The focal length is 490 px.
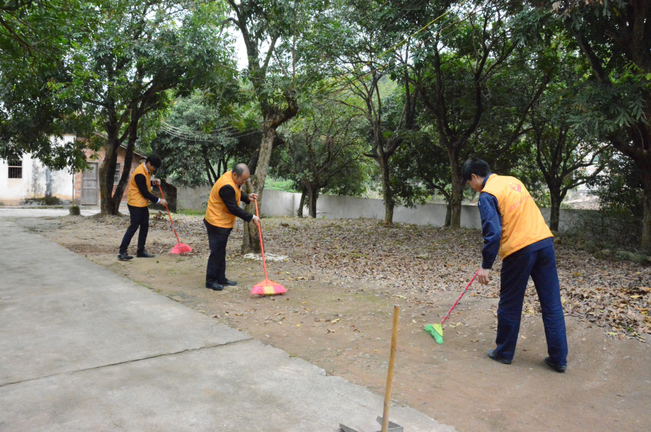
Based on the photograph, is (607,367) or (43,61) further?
(43,61)

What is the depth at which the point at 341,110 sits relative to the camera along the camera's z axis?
1919 cm

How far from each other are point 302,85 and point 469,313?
18.2 feet

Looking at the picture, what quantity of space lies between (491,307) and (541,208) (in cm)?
1214

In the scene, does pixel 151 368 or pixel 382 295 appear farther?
pixel 382 295

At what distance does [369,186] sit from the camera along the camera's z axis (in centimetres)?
2622

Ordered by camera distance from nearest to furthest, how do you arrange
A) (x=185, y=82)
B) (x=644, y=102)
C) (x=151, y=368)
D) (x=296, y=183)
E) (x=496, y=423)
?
(x=496, y=423), (x=151, y=368), (x=644, y=102), (x=185, y=82), (x=296, y=183)

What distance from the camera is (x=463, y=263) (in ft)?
30.1

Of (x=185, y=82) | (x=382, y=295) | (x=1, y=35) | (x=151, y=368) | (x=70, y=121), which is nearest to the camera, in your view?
(x=151, y=368)

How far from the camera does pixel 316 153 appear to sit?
21.2m

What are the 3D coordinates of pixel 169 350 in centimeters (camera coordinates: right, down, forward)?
(-129, 111, 409)

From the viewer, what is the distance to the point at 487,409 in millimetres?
3297

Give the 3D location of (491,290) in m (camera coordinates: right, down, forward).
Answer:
(2.28, 1.02, 6.78)

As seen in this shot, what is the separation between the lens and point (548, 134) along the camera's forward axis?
15.0 meters

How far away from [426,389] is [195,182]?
23950 millimetres

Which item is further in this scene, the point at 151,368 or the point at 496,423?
the point at 151,368

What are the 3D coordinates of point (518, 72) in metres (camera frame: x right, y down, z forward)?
(5.15, -3.84, 13.22)

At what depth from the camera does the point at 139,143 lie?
74.1ft

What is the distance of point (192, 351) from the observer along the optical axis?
4086 mm

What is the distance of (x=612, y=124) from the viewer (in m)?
7.49

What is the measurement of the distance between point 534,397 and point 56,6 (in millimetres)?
10515

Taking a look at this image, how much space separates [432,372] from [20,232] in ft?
38.2

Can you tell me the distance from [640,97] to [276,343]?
688 centimetres
